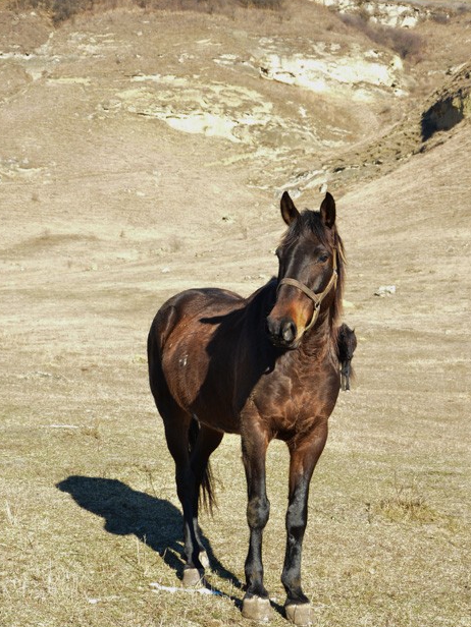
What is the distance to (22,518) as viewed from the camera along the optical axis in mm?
8153

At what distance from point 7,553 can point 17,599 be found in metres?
1.00

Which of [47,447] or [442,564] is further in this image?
[47,447]

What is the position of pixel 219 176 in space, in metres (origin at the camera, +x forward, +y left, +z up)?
(75.92, 1.54, 13.43)

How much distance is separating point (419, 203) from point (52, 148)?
38.5 metres

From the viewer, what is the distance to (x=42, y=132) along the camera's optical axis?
3064 inches

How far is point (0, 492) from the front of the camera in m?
9.15

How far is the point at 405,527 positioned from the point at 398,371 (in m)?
14.9

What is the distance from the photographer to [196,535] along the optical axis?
7596 millimetres

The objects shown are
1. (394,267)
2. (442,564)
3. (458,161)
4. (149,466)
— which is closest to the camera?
(442,564)

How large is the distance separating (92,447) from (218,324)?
17.2 ft

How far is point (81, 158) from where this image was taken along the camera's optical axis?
7505 cm

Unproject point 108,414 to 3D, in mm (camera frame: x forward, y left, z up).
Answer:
(15440, 2514, -2011)

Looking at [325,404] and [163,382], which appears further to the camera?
[163,382]

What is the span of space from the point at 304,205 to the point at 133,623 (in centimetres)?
5722

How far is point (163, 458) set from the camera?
11931 mm

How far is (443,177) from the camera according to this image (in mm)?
57250

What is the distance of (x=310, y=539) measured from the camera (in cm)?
844

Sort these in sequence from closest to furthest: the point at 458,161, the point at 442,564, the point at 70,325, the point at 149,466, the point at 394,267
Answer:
the point at 442,564 → the point at 149,466 → the point at 70,325 → the point at 394,267 → the point at 458,161

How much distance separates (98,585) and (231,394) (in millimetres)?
2023

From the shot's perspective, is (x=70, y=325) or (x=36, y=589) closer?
(x=36, y=589)

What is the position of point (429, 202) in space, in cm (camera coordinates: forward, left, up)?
(5369, -1357, 780)

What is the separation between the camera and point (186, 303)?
8969 mm
